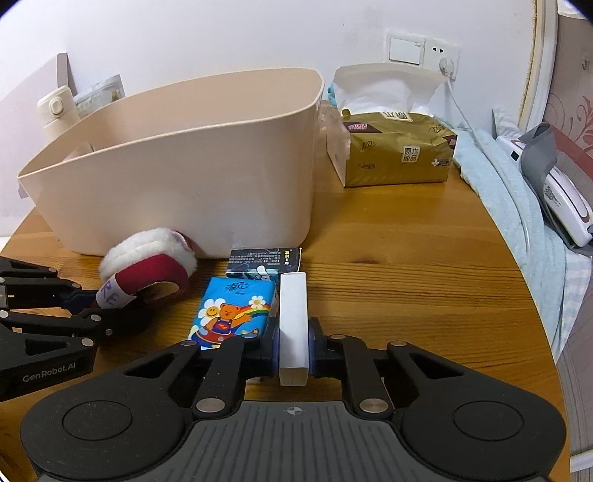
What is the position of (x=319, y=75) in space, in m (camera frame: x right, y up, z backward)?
(0.023, 0.172, -0.214)

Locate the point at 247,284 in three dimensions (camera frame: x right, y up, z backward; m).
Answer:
(-0.031, -0.015, -0.178)

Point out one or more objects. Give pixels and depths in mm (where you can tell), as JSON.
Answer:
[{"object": "gold tissue pack", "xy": [396, 152], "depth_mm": 249}, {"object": "long white box", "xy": [293, 315], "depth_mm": 128}, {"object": "cream bottle", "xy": [57, 111]}, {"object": "small dark box", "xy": [265, 261], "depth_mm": 189}, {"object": "cream basket", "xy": [185, 174], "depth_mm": 146}]

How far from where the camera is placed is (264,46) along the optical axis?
0.441 meters

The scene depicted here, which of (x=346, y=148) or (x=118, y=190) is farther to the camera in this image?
(x=346, y=148)

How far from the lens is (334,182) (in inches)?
11.51

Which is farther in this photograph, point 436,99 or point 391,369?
point 436,99

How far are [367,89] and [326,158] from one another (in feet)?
0.347

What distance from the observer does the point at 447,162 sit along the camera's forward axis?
0.265m

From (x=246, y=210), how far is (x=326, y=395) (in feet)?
0.402

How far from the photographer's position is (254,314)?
162 mm

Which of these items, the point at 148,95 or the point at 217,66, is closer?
the point at 148,95

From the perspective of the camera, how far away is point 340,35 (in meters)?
0.415

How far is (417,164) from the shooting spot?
262mm

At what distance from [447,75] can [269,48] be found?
1.261 feet

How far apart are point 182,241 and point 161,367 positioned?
12.0 centimetres

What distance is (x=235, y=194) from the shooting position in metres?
0.159

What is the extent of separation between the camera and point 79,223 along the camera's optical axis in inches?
7.29
